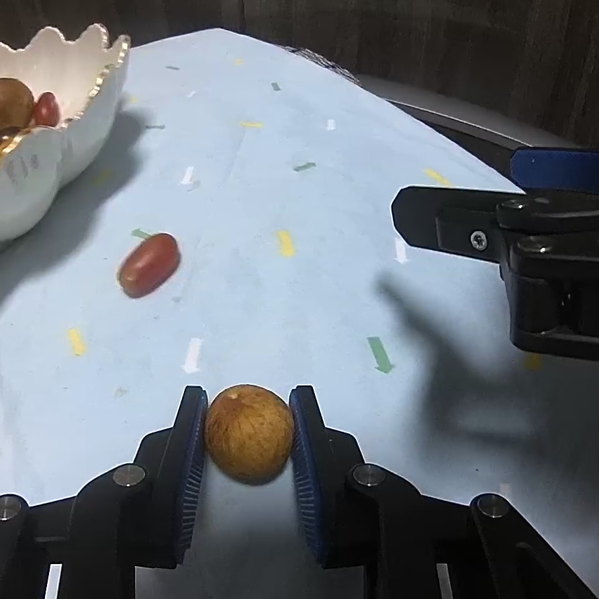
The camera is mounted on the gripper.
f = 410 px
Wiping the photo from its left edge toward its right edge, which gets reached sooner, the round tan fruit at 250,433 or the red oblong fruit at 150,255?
the red oblong fruit
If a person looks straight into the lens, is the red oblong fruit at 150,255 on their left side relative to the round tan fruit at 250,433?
no
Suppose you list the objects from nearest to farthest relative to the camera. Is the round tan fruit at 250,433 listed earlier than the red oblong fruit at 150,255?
yes
